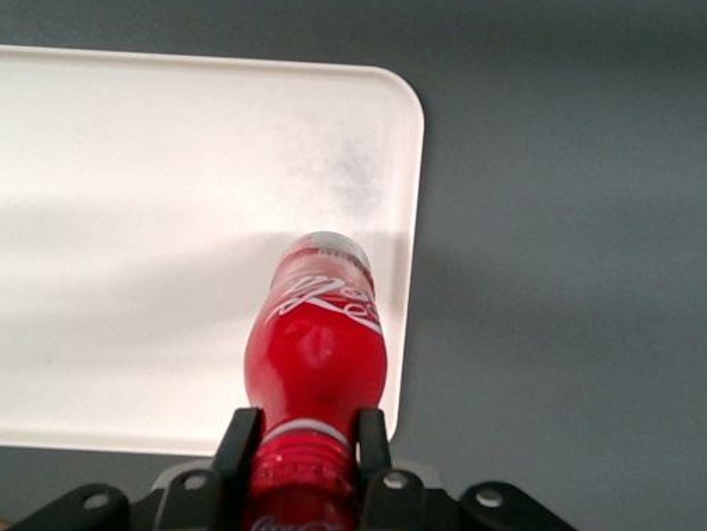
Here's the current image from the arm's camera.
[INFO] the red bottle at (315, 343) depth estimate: 0.168 m.
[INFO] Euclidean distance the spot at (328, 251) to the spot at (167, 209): 0.144 m.
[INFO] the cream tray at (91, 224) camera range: 0.342 m.
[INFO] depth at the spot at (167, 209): 0.342 m.
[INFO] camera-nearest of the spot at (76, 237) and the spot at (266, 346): The spot at (266, 346).
